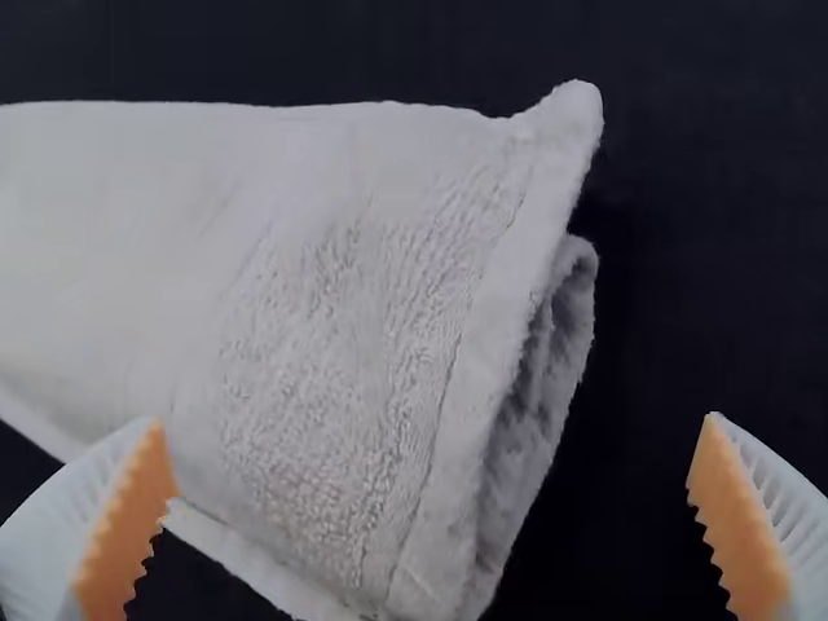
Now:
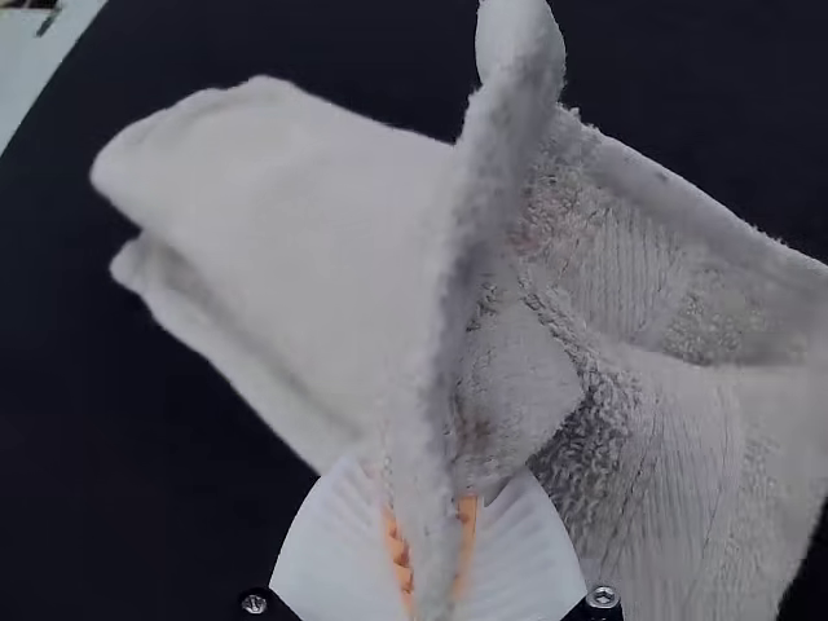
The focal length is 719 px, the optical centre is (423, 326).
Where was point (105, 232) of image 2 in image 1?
out of view
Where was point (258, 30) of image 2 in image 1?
out of view
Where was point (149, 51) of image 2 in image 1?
out of view
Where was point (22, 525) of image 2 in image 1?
out of view
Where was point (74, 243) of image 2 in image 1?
out of view
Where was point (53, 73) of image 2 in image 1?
out of view
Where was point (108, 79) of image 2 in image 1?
out of view
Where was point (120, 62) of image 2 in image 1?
out of view
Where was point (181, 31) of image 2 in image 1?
out of view
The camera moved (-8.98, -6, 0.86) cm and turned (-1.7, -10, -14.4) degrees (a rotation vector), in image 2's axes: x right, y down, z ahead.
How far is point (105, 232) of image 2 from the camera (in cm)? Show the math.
Same point in image 1: out of view, so can't triangulate
Depth by eye ≈ 36.3 cm
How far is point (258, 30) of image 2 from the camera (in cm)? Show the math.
Same point in image 1: out of view, so can't triangulate
Depth by eye ≈ 37.3 cm
